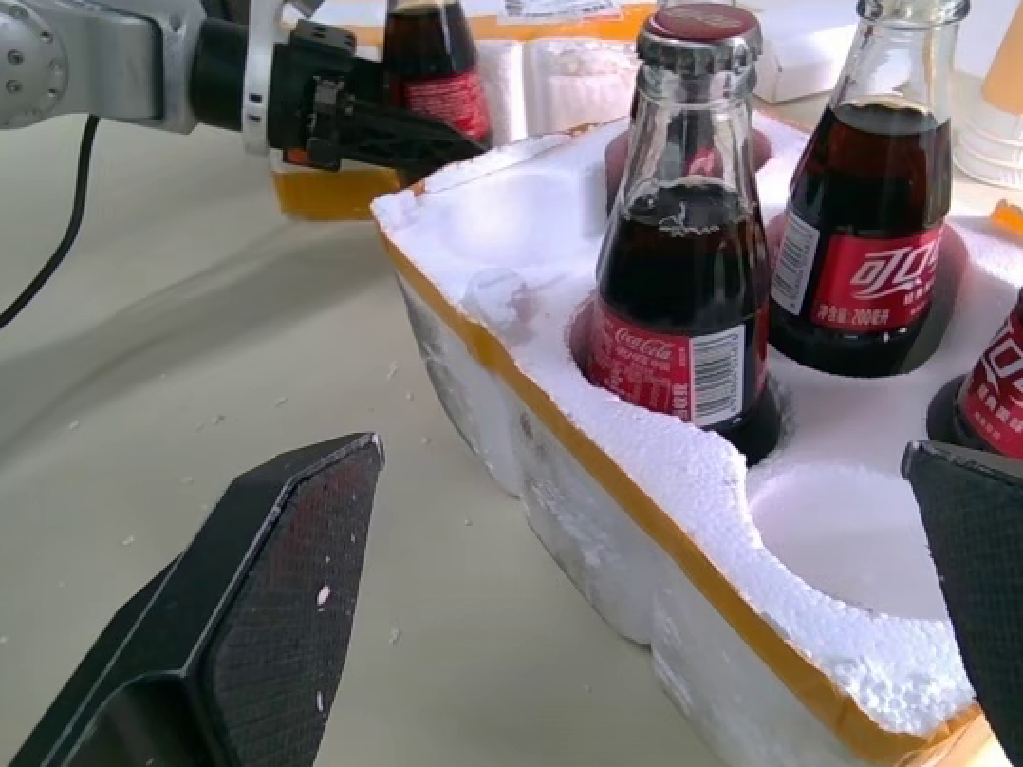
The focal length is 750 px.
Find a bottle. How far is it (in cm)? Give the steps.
Location: (855, 268)
Edge pixels: (805, 149), (950, 177)
Size in the image = √((950 − 805)² + (177 − 149)²) = 148 px
Real size ≈ 4.3 cm
Distance = focal length × real size / size in the image = 750 × 4.3 / 148 = 21.8 cm
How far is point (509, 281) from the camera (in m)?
0.239
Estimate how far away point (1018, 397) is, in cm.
19.4
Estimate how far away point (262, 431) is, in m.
0.351
